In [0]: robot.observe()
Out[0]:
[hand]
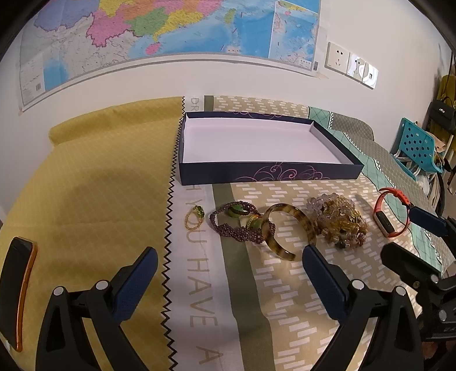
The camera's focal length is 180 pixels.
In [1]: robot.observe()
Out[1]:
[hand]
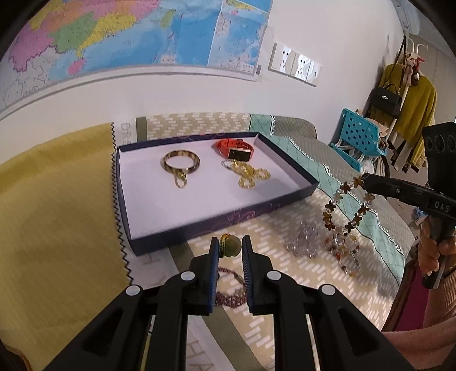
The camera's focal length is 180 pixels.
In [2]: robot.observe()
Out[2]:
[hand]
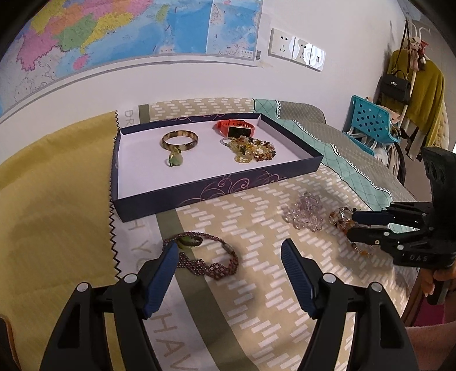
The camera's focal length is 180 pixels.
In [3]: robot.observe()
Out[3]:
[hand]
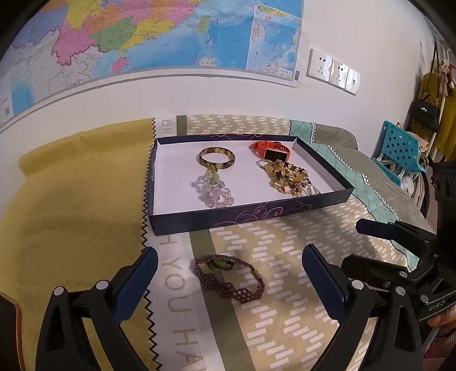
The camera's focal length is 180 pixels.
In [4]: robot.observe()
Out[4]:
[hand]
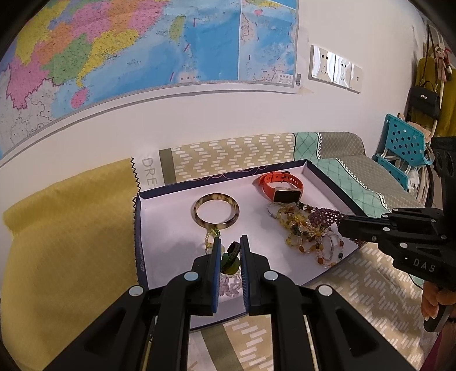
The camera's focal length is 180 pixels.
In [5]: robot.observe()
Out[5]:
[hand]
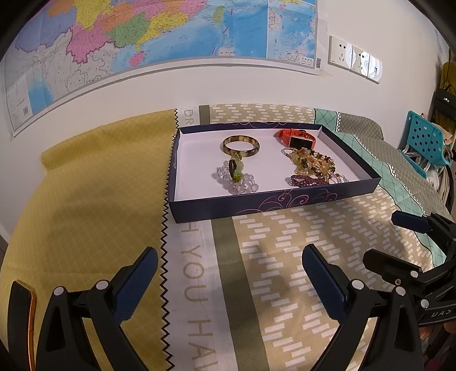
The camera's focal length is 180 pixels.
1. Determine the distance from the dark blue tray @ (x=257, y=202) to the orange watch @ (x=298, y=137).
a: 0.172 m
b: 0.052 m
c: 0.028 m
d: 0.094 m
a
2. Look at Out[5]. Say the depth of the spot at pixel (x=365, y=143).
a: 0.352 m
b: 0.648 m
a
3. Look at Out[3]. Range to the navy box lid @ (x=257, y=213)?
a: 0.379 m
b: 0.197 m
b
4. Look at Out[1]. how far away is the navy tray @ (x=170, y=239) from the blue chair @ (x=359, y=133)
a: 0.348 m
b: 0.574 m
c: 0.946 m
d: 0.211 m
c
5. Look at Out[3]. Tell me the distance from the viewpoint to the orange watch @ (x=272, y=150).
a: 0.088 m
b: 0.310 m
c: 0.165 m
b
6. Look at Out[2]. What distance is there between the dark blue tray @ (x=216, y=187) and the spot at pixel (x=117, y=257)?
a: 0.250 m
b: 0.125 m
b
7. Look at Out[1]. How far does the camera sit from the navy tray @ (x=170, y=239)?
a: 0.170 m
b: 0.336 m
a
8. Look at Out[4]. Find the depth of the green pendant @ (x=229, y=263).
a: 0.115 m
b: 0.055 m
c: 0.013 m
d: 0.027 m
a
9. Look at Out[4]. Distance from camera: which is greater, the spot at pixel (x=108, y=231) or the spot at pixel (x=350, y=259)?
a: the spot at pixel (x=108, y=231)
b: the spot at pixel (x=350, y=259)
a
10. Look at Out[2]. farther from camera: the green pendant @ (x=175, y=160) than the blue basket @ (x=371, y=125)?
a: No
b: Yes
a
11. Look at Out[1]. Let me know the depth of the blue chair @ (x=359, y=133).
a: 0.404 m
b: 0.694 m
b
